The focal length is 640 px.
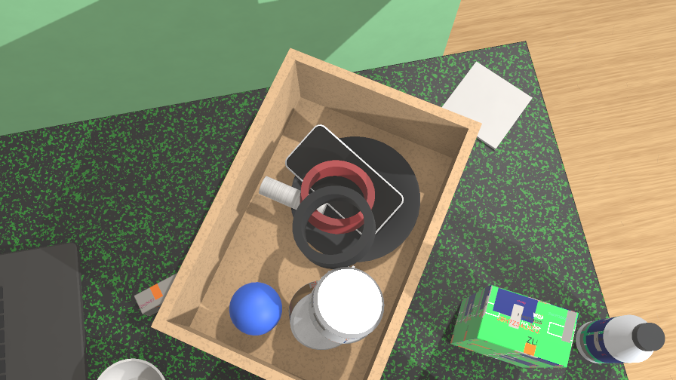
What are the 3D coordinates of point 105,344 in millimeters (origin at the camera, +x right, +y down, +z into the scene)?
(-304, 203, 841)

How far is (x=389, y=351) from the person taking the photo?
72.1cm

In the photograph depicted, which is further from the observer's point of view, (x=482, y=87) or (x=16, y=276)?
(x=482, y=87)

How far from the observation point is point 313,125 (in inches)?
36.14

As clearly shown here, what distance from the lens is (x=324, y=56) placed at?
4.585 feet

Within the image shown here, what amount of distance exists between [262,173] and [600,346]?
0.483 meters

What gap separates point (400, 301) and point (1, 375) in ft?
1.699

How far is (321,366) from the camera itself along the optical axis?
0.830 meters

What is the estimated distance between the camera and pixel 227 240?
33.59 inches

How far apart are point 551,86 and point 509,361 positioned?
1.182m

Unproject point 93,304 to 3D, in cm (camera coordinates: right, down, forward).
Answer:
(-32.4, 15.2, 85.5)

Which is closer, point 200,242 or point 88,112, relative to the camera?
point 200,242

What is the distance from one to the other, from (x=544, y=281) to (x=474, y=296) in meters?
0.149

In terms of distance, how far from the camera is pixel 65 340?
2.728ft

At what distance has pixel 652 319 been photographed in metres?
1.634

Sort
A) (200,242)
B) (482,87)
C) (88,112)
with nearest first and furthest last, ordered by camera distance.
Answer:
(200,242) → (482,87) → (88,112)

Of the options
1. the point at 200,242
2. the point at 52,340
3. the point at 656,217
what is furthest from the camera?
the point at 656,217

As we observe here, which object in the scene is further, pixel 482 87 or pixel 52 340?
pixel 482 87

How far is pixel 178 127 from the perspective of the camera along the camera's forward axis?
921 mm

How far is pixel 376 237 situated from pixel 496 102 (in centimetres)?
26.4

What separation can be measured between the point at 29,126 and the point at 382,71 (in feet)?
2.981

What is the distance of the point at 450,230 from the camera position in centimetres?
88.0

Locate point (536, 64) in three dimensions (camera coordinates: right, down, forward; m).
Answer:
(0.562, -0.355, 1.822)
